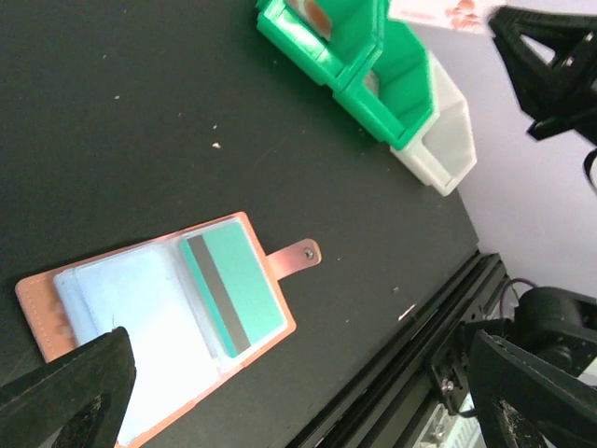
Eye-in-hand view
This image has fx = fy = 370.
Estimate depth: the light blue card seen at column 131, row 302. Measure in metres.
0.205
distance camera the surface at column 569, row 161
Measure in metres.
0.611
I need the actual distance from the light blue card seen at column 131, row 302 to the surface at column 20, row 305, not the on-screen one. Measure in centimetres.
5.1
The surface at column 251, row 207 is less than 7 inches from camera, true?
no
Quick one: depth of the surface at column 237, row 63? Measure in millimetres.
352
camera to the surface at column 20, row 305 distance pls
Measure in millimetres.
180
